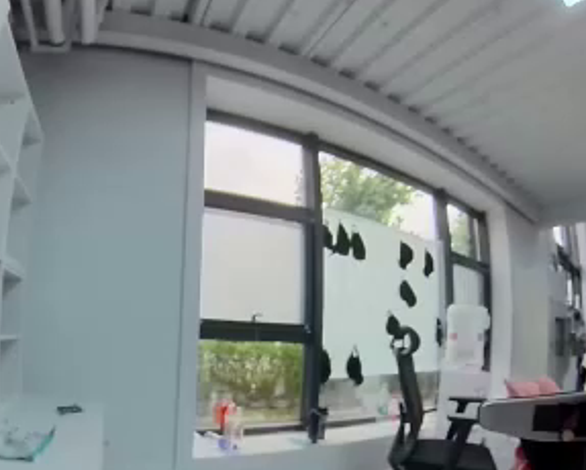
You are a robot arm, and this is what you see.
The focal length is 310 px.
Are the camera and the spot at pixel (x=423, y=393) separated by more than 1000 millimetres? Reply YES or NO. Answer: YES
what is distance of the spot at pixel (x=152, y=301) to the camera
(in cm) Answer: 134.0 centimetres
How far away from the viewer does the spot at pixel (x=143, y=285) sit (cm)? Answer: 133.9 centimetres
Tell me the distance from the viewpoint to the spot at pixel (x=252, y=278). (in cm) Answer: 201.6 centimetres
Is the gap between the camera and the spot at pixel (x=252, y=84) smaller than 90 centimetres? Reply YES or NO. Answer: NO
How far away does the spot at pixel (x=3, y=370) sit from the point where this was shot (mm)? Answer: 748 millimetres
